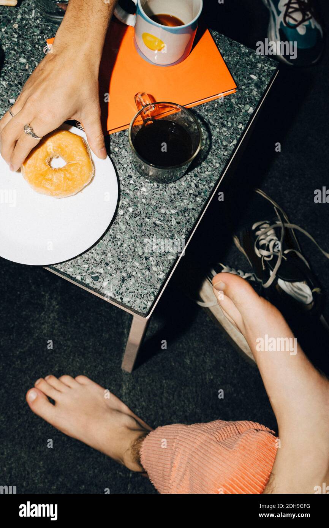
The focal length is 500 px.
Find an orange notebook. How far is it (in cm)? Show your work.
Location: (156, 78)
Endpoints: (48, 42), (229, 72)
Span in the image = √((229 - 48)² + (72 - 42)²) = 183 px
Physical span ≈ 24.7 cm
Depth = focal length × physical span / span in the image = 500 × 24.7 / 183 = 67.5 cm
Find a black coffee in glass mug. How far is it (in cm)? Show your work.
Location: (163, 143)
Endpoints: (135, 136), (193, 150)
Span in the image = √((193 - 135)² + (150 - 136)²) = 60 px
Physical span ≈ 7.5 cm
Depth = focal length × physical span / span in the image = 500 × 7.5 / 60 = 62.5 cm
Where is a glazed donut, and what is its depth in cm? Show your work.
Location: (62, 174)
Endpoints: (27, 182), (89, 148)
Span in the image = √((89 - 27)² + (182 - 148)²) = 71 px
Physical span ≈ 8.4 cm
Depth = focal length × physical span / span in the image = 500 × 8.4 / 71 = 59.2 cm
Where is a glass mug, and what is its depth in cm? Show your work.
Location: (163, 139)
Endpoints: (144, 92), (169, 182)
Span in the image = √((169 - 144)² + (182 - 92)²) = 93 px
Physical span ≈ 11.9 cm
Depth = focal length × physical span / span in the image = 500 × 11.9 / 93 = 64.0 cm
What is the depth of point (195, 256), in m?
1.075
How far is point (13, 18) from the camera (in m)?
0.685
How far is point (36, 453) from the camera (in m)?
0.974
